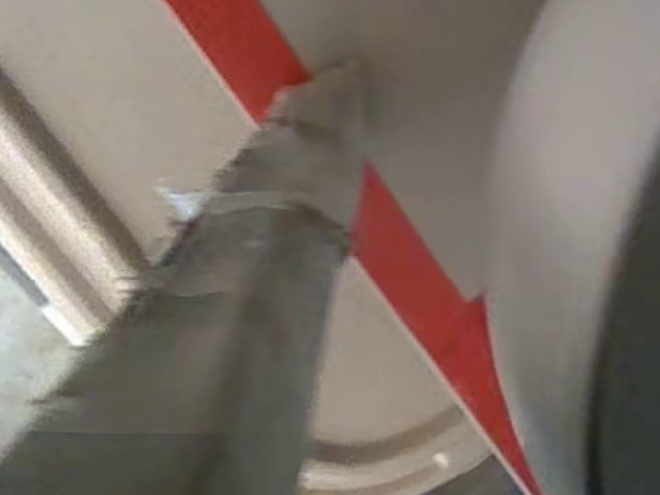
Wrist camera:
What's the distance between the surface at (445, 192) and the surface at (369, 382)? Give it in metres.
About 0.131 metres
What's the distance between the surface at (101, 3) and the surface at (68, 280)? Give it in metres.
About 0.064 metres
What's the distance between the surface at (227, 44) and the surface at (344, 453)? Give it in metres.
About 0.167 metres
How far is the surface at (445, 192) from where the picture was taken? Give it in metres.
About 0.141 metres
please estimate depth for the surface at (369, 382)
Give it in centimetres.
About 26.4 centimetres
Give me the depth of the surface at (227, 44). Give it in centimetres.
About 12.3 centimetres
